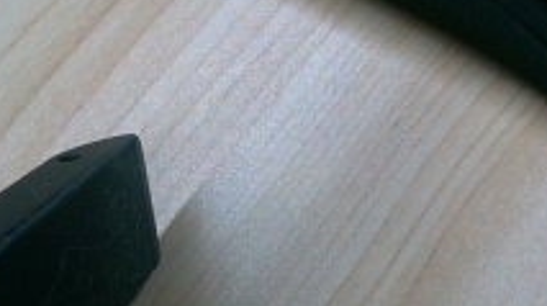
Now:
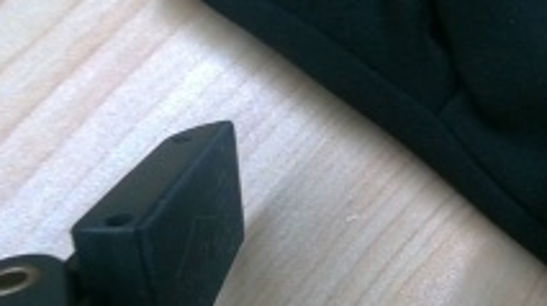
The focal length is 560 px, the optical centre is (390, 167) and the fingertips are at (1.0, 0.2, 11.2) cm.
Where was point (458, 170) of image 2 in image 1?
[526, 57]
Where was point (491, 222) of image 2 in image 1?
out of view
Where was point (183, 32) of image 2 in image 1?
out of view
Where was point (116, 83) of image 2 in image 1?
[142, 30]
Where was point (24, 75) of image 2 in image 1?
[48, 33]
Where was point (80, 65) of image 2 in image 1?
[104, 17]
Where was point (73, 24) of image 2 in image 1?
out of view
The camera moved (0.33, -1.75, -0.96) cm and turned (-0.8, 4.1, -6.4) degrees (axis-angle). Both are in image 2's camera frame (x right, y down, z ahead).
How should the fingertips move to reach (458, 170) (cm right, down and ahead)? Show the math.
In image 1: (526, 57)
Lens distortion: small
Corrected for the turn = (526, 57) rotated by (0.8, -4.1, 6.4) degrees = (496, 64)
Parallax in y = 64 − 170 = -106 px
Pixels from centre = 64 − 167 = -103 px
Depth = (focal length × move down − pixels from centre × move ahead) / parallax = (560 × (-1.75) − (-103) × (-0.96)) / (-106) = (-980 − 98.88) / (-106) = -1078.88 / (-106) = 10.2 cm
Right of the camera = (x − centre x) × depth / focal length = (458 − 390) × 10.2 / 560 = 1.2 cm
Down from the camera = (y − centre y) × depth / focal length = (170 − 167) × 10.2 / 560 = 0.1 cm
From the fingertips = (right, down, depth) − fingertips = (1.2, 0.1, 10.2) − (1.0, 0.2, 11.2) = (0.2, -0.1, -1.0) cm
Between the fingers? yes
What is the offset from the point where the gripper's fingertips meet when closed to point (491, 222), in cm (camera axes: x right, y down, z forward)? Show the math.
In image 1: out of view, so can't triangulate
Depth ≈ 11.4 cm
Right of the camera = (x − centre x) × depth / focal length = (491 − 390) × 11.4 / 560 = 2.1 cm
Down from the camera = (y − centre y) × depth / focal length = (222 − 167) × 11.4 / 560 = 1.1 cm
From the fingertips = (right, down, depth) − fingertips = (2.1, 1.1, 11.4) − (1.0, 0.2, 11.2) = (1.1, 0.9, 0.2) cm
Between the fingers? yes
